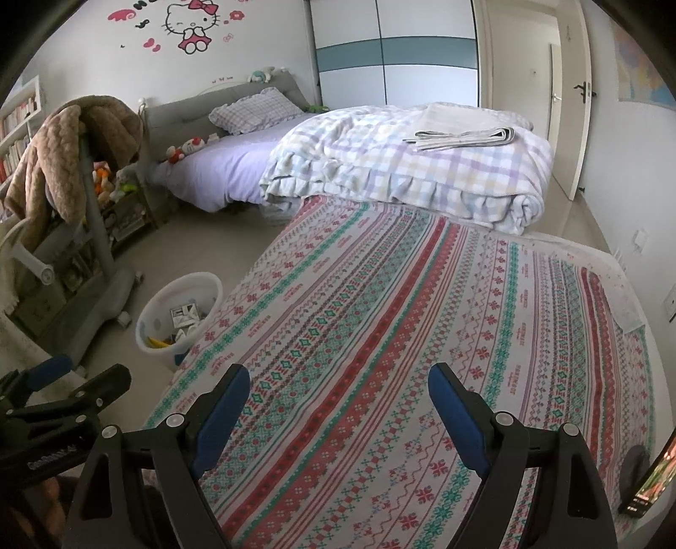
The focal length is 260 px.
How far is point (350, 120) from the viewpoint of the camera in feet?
1.835

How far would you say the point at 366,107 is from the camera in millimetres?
650

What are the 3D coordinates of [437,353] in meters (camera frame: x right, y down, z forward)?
(0.108, 0.063, 0.272)

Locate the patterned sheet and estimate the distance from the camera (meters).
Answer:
(401,316), 0.316 meters

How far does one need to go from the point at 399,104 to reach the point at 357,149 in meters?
2.078

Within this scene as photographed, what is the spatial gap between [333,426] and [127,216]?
72.09 inches

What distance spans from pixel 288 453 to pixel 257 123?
1.814 m

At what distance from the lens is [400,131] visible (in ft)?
1.495

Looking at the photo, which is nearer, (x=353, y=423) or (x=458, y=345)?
(x=353, y=423)

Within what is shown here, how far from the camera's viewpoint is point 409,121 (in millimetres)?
467

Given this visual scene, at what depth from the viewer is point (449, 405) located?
0.284 ft

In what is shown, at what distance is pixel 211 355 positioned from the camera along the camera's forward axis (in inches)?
11.42

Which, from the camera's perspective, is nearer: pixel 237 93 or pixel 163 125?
pixel 163 125

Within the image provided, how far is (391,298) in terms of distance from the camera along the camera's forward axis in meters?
0.339

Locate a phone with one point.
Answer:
(646,485)

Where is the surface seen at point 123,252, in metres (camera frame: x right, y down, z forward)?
(-1.424, -0.295, 1.253)

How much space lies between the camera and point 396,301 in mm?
334

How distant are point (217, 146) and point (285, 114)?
0.819 m

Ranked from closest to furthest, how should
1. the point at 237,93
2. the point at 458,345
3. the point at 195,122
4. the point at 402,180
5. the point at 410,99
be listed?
1. the point at 458,345
2. the point at 402,180
3. the point at 195,122
4. the point at 237,93
5. the point at 410,99
